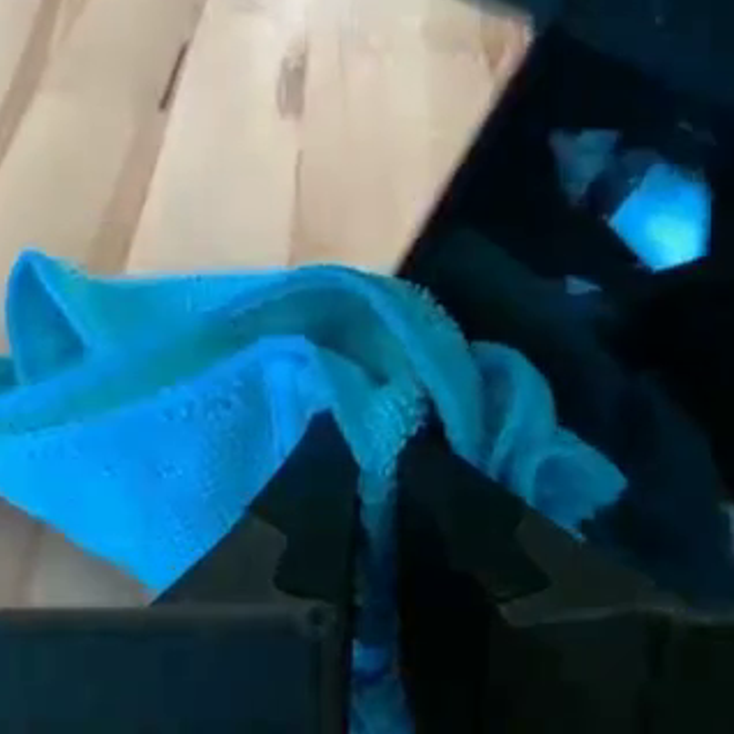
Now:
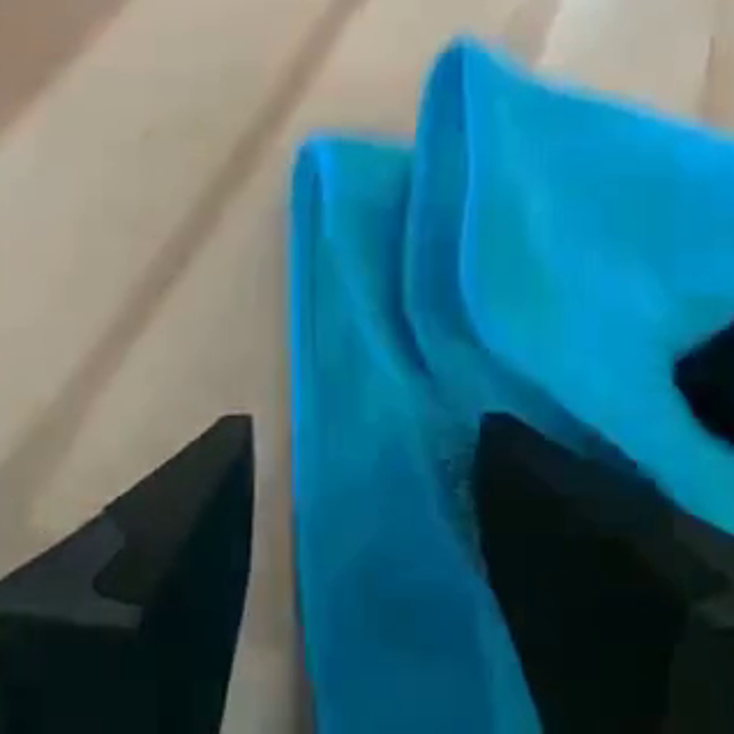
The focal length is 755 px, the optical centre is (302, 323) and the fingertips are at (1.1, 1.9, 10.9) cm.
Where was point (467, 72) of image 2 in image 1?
[43, 278]
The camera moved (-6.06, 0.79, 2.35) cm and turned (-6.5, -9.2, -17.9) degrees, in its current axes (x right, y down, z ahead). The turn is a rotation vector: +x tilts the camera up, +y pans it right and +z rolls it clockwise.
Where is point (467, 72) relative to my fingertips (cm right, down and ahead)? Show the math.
Match in image 1: (43, 278)
Lens distortion: small
Without the rotation = (43, 278) rotated by (6.5, 9.2, 17.9) degrees = (206, 138)
Disparity in x = 206 − 467 = -261 px
Pixels from centre = 206 − 302 = -96 px
Depth = (focal length × move right − pixels from centre × move ahead) / disparity = (755 × (-6.06) − (-96) × 2.35) / (-261) = (-4575.3 − (-225.6)) / (-261) = -4349.7 / (-261) = 16.7 cm
Right of the camera = (x − centre x) × depth / focal length = (467 − 302) × 16.7 / 755 = 3.6 cm
Down from the camera = (y − centre y) × depth / focal length = (72 − 323) × 16.7 / 755 = -5.6 cm
Offset = (right, down, depth) − fingertips = (3.6, -5.6, 16.7) − (1.1, 1.9, 10.9) = (2.5, -7.5, 5.8) cm
Is that point where the fingertips would close? no
